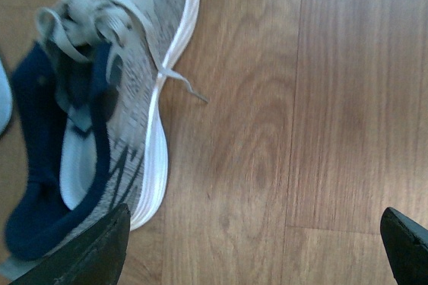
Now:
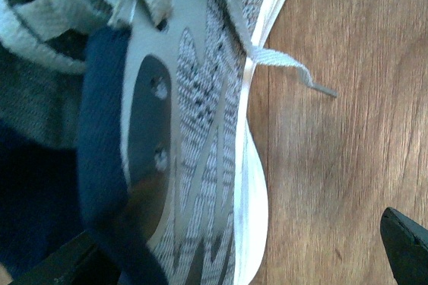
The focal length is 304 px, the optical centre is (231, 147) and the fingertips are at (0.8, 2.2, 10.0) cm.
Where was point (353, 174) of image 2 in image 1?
[217, 146]
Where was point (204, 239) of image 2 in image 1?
[128, 145]
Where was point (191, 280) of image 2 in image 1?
[120, 162]
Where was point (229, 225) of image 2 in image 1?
[141, 148]
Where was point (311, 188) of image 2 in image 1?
[193, 155]
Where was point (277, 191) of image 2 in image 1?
[174, 157]
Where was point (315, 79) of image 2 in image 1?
[198, 93]
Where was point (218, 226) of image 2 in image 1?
[136, 144]
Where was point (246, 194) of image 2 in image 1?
[154, 144]
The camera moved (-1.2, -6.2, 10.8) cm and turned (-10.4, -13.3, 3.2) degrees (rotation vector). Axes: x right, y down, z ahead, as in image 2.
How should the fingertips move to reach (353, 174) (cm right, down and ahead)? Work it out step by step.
In image 1: (217, 146)
Lens distortion: small
Without the rotation = (217, 146) rotated by (10.4, 13.3, -3.2) degrees = (287, 88)
Disparity in y = 88 - 174 = -86 px
Pixels from centre = 88 - 147 = -59 px
Depth = (focal length · move down - pixels from centre · move ahead) / disparity = (304 · (-6.2) - (-59) · 10.8) / (-86) = (-1884.8 - (-637.2)) / (-86) = -1247.6 / (-86) = 14.5 cm
Right of the camera = (x - centre x) · depth / focal length = (353 - 231) · 14.5 / 304 = 5.8 cm
Down from the camera = (y - centre y) · depth / focal length = (174 - 147) · 14.5 / 304 = 1.3 cm
From the fingertips = (right, down, depth) - fingertips = (5.8, 1.3, 14.5) - (0.8, 2.2, 10.0) = (5.0, -0.9, 4.5) cm
Would the fingertips close on that exact spot? no
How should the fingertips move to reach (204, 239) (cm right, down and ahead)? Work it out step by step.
In image 1: (128, 145)
Lens distortion: small
Without the rotation = (128, 145) rotated by (10.4, 13.3, -3.2) degrees = (200, 94)
Disparity in y = 94 - 239 = -145 px
Pixels from centre = 94 - 147 = -53 px
Depth = (focal length · move down - pixels from centre · move ahead) / disparity = (304 · (-6.2) - (-53) · 10.8) / (-145) = (-1884.8 - (-572.4)) / (-145) = -1312.4 / (-145) = 9.1 cm
Right of the camera = (x - centre x) · depth / focal length = (204 - 231) · 9.1 / 304 = -0.8 cm
Down from the camera = (y - centre y) · depth / focal length = (239 - 147) · 9.1 / 304 = 2.8 cm
From the fingertips = (right, down, depth) - fingertips = (-0.8, 2.8, 9.1) - (0.8, 2.2, 10.0) = (-1.6, 0.6, -0.9) cm
Would the fingertips close on that exact spot? yes
